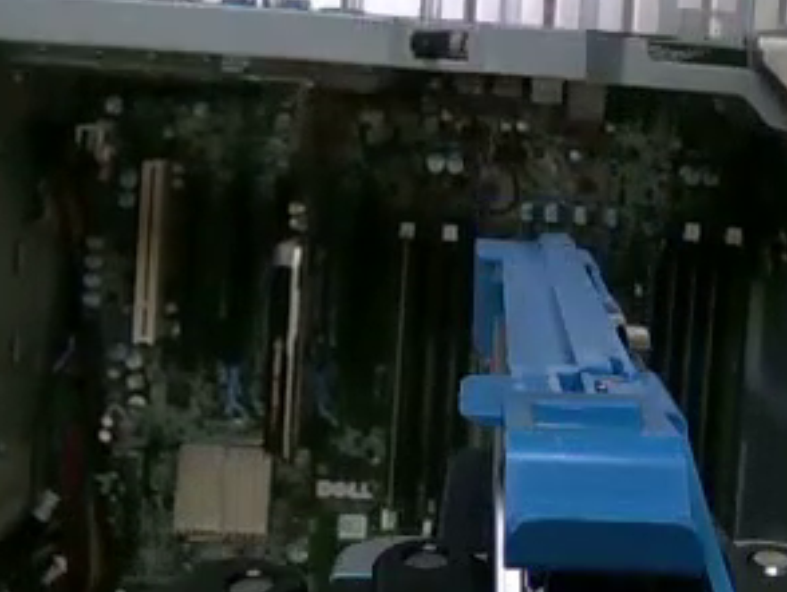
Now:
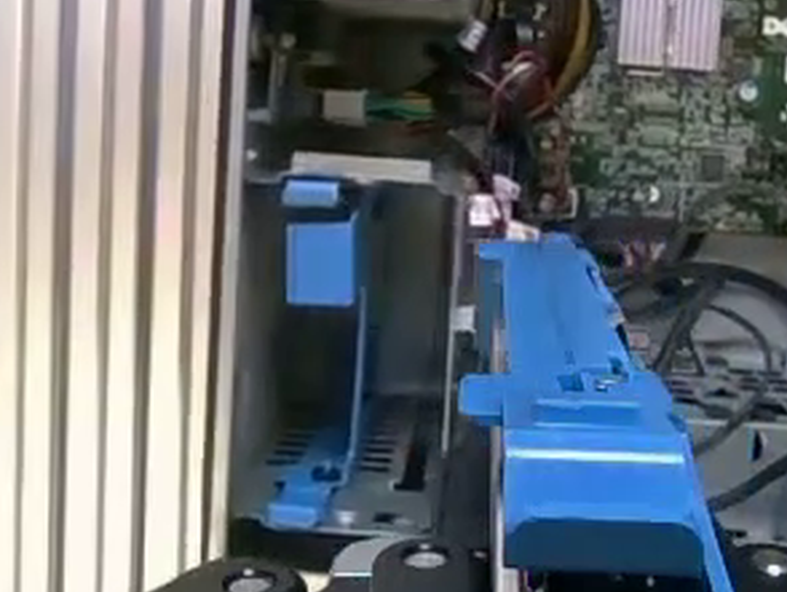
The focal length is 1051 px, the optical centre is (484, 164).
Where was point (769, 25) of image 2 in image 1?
[322, 488]
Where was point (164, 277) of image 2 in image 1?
out of view
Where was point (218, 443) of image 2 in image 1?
out of view
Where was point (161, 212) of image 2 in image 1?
out of view
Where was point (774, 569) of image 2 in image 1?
on the gripper
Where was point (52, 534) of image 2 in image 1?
out of view
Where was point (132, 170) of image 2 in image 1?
out of view
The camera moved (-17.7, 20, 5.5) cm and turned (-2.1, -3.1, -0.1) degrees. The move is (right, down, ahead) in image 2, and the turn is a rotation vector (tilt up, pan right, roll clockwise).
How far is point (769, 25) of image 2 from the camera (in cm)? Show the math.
Match in image 1: (322, 488)
Lens distortion: small
Corrected for the turn = (322, 488) rotated by (2.1, 3.1, 0.1) degrees = (381, 444)
Shift in y = 444 − 25 = 419 px
Pixels from centre = 444 − 164 = 280 px
Depth = (focal length × move down − pixels from centre × move ahead) / shift = (1051 × 20 − 280 × 5.5) / 419 = (21020 − 1540) / 419 = 19480 / 419 = 46.5 cm
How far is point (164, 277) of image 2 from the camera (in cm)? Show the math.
Match in image 1: out of view, so can't triangulate
Estimated depth ≈ 49.6 cm
